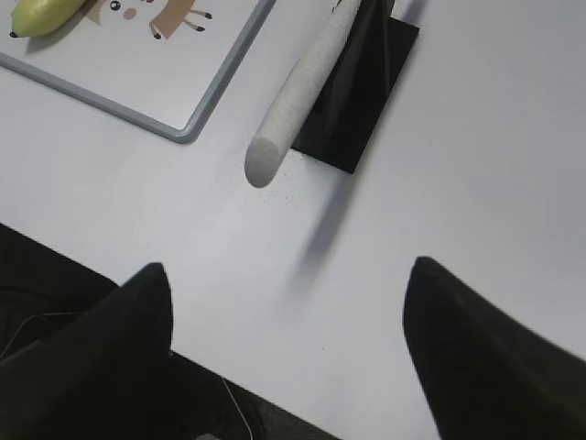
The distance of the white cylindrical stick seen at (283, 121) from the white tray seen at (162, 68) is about 216 millimeters.
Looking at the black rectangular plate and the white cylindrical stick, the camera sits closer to the white cylindrical stick.
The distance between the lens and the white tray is 392 millimeters.
